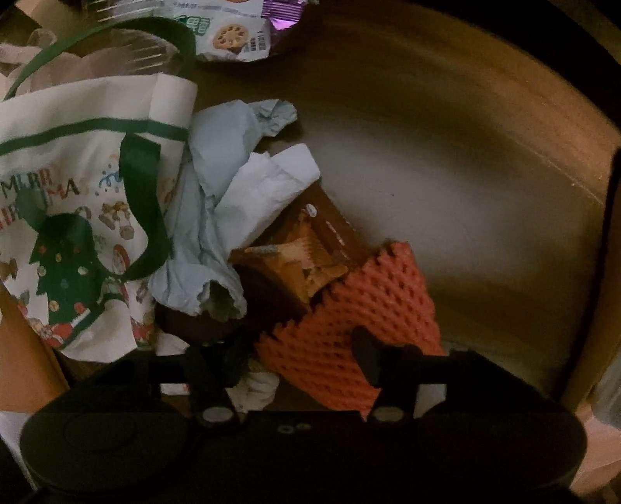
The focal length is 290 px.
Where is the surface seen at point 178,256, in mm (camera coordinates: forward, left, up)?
(128, 61, 3)

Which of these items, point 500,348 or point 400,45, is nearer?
point 400,45

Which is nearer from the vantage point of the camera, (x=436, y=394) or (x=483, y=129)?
(x=483, y=129)

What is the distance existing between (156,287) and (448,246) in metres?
0.161

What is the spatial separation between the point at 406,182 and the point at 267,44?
0.115m

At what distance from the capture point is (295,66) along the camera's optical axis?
14.7 centimetres

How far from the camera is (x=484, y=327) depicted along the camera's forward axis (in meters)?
0.161

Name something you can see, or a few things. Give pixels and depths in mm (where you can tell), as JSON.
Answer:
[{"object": "torn brown snack box", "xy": [310, 252], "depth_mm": 150}, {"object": "orange foam net", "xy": [360, 321]}, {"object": "cookie wrapper", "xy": [232, 35], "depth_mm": 127}]

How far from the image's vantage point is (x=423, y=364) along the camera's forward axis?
0.269 feet

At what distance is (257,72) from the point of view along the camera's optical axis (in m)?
0.149

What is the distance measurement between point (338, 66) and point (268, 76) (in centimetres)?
4.3

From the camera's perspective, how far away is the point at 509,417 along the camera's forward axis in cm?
4.6

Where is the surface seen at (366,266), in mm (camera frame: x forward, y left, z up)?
(147, -30, -2)

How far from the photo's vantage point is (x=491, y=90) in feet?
0.444

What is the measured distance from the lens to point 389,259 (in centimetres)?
14.6

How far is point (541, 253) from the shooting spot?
15.0 centimetres

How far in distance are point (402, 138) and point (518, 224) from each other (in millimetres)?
94
